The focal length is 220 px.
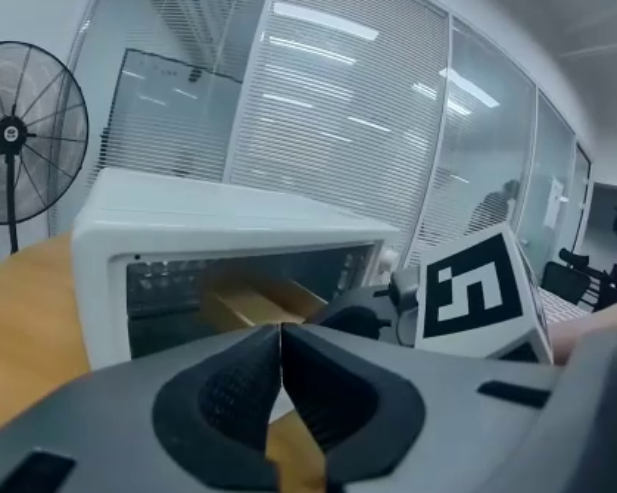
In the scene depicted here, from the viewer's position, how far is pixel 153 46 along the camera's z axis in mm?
762

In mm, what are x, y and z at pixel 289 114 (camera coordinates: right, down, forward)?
(-76, -619, 920)

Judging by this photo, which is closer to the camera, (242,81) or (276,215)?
(276,215)

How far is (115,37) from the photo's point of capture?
0.658 meters

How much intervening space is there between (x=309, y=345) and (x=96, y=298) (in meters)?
0.112

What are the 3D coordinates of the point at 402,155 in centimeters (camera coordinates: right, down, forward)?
(52.2, -47.4, 110.9)

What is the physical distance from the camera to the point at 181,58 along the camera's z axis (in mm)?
839

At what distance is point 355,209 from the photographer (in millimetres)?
1152

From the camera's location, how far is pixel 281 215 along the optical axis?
22.3 cm

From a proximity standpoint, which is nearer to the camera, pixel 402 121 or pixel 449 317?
pixel 449 317

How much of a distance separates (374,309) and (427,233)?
1.322 m

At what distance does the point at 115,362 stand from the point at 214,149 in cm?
113.9

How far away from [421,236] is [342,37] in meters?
1.193

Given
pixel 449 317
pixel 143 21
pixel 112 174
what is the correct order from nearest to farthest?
pixel 449 317, pixel 112 174, pixel 143 21

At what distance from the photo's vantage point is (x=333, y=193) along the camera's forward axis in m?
1.098

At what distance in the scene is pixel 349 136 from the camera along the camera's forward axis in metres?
1.017

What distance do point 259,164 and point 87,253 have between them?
0.984 meters

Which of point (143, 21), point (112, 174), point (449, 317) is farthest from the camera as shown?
point (143, 21)

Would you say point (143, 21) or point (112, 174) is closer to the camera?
point (112, 174)

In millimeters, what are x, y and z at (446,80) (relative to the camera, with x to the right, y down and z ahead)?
(870, -936, 1015)

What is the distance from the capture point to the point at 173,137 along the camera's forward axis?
3.236 feet

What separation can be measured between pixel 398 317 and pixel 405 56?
1409mm

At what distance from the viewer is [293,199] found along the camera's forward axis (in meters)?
0.411
